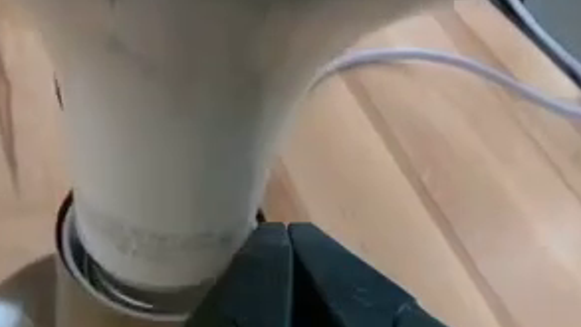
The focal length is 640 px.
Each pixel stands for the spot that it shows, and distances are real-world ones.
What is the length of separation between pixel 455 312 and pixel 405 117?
0.105m

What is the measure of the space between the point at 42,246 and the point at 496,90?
0.788 ft

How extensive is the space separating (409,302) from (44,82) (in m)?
0.223

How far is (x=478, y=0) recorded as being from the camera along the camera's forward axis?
0.412 meters

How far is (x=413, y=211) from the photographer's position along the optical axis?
0.258 m

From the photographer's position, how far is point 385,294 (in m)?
0.079

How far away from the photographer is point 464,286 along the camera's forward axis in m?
0.236

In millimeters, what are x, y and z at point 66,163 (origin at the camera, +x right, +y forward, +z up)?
(-83, 231, 0)

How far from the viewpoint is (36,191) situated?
0.219 m

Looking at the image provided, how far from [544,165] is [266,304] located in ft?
0.839

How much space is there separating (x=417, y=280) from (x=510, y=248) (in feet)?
0.155

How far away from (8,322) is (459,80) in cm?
24.8

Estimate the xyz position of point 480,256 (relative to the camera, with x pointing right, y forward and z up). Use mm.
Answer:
(71, 249, -35)

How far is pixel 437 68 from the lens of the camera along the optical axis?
342mm

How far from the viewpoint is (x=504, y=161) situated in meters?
0.297

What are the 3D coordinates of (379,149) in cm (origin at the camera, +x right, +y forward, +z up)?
(3.8, 28.2, 0.6)

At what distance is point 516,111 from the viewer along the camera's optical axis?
1.079 feet

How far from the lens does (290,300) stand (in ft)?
0.259
